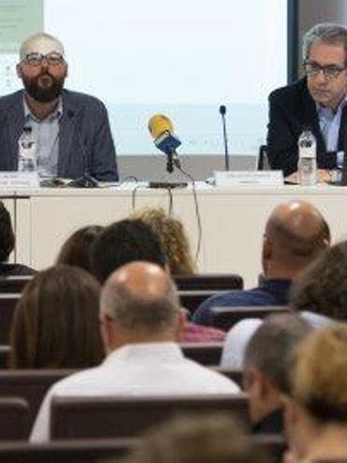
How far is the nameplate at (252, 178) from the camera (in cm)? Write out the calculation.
Opposite edges: (213, 179), (283, 178)
Physical size ≈ 31.3 cm
Size in pixels = √((283 - 213)² + (179 - 178)²) = 70 px
Focal length ≈ 2720 px
Distance from the camera = focal length · physical size / size in pixels = 2720 · 31.3 / 70 = 1216.2 cm
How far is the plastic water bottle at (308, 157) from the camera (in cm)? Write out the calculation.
Opposite edges: (307, 128), (307, 185)
Physical size ≈ 25.7 cm
Size in pixels = 185 - 128 = 57 px
Distance from the camera = focal length · physical size / size in pixels = 2720 · 25.7 / 57 = 1226.4 cm
